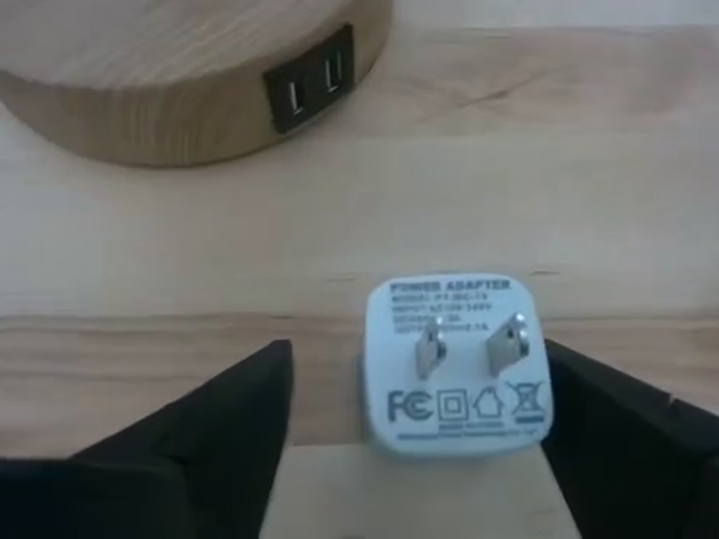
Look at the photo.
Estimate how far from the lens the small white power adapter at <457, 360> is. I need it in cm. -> 8.5
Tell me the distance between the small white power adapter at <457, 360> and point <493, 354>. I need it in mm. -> 6
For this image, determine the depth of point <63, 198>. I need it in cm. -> 14.0
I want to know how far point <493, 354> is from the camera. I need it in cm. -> 8.4
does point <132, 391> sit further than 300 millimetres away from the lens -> No.
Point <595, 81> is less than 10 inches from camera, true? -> Yes.
